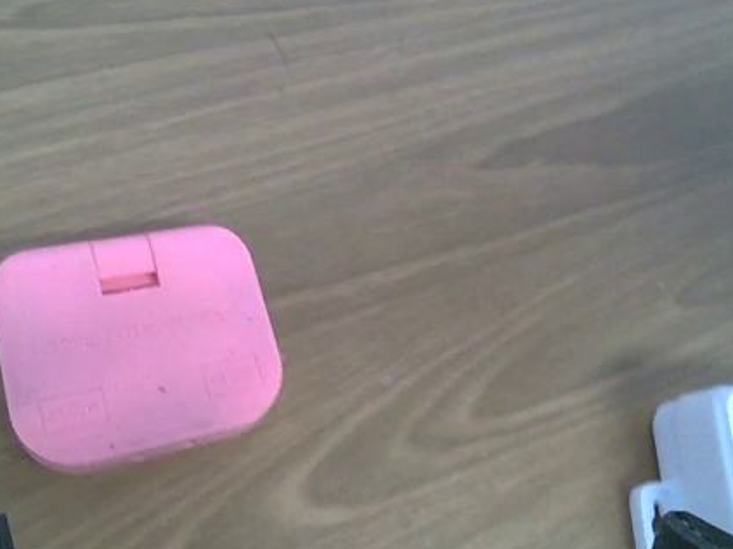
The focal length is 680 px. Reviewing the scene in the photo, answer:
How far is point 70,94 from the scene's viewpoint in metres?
0.198

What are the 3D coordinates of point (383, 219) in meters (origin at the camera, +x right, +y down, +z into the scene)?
(0.005, -0.017, 0.220)

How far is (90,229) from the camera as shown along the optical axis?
0.184 m

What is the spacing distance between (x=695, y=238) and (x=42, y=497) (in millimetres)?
242

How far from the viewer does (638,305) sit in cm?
24.4

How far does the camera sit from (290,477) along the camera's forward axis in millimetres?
177

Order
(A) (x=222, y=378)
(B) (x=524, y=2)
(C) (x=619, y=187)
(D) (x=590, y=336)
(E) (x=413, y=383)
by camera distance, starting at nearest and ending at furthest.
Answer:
(A) (x=222, y=378), (E) (x=413, y=383), (D) (x=590, y=336), (C) (x=619, y=187), (B) (x=524, y=2)

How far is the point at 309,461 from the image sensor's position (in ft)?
0.591

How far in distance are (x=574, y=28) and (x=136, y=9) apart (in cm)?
17.6

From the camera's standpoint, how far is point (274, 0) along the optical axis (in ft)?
0.788

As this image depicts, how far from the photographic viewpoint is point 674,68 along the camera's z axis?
0.305 meters

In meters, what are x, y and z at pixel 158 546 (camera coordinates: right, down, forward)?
(-0.051, 0.066, 0.158)

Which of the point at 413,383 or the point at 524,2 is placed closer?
the point at 413,383

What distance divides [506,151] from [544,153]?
0.016 meters

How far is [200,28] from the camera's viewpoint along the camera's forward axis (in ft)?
0.736

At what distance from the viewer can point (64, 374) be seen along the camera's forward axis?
0.495ft

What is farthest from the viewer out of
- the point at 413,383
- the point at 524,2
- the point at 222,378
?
the point at 524,2

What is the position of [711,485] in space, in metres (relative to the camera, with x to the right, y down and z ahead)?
(0.099, 0.061, 0.197)

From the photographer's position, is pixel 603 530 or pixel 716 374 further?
pixel 716 374

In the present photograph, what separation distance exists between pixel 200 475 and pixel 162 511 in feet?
0.042

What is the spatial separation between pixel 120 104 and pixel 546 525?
0.583 ft

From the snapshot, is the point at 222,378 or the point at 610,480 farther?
the point at 610,480

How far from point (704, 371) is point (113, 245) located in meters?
0.201
